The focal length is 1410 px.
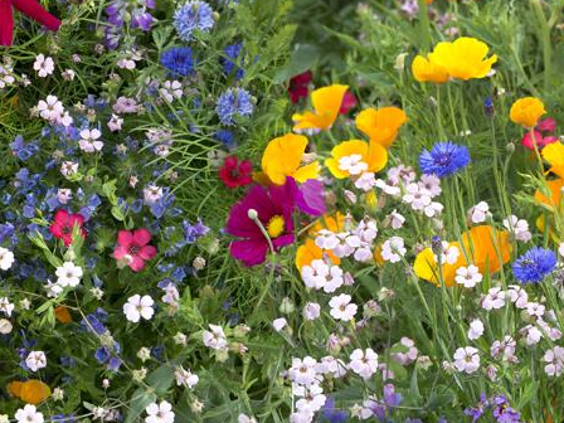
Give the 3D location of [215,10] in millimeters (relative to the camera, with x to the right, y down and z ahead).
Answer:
(-130, -393, 2791)

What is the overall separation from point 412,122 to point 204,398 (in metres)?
0.83

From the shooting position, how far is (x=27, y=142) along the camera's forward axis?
8.52 feet

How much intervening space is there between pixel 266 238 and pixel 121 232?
9.7 inches

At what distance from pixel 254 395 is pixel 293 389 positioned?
49 centimetres

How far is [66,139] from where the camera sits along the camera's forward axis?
8.20 feet

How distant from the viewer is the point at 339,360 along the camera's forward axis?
2.05 metres

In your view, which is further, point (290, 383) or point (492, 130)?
point (492, 130)

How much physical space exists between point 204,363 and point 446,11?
1.21 m

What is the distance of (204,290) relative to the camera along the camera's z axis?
2.33m

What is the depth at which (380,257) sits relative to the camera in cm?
223

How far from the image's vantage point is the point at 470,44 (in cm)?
255

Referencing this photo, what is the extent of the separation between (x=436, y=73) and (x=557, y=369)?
2.34 feet

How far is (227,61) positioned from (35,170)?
459 millimetres

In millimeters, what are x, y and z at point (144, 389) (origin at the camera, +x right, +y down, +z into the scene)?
(-219, 283, 2233)

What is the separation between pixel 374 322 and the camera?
2416mm

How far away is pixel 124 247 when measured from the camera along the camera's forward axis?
2.35m

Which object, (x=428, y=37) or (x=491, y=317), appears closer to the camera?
(x=491, y=317)

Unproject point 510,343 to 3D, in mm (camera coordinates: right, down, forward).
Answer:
(334, 192, 2060)

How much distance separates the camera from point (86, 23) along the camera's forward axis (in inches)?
109
